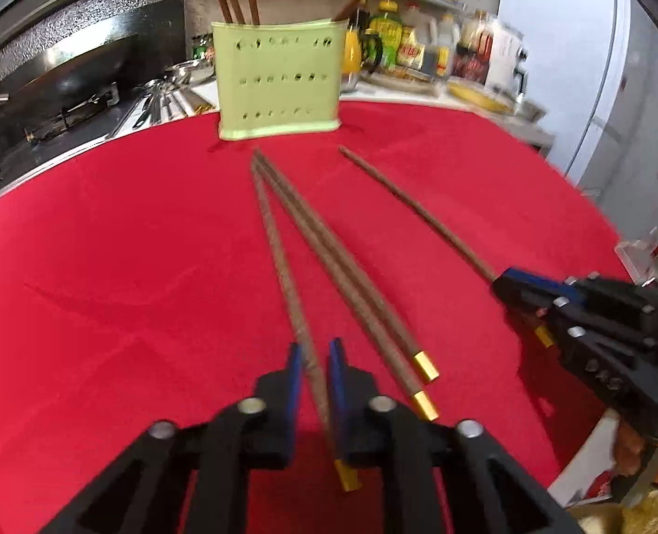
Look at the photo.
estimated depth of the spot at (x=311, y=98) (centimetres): 27.4
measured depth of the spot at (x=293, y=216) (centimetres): 19.3
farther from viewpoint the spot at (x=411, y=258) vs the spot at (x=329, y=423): spot at (x=411, y=258)
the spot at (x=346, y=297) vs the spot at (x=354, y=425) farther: spot at (x=346, y=297)
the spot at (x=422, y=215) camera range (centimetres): 21.3
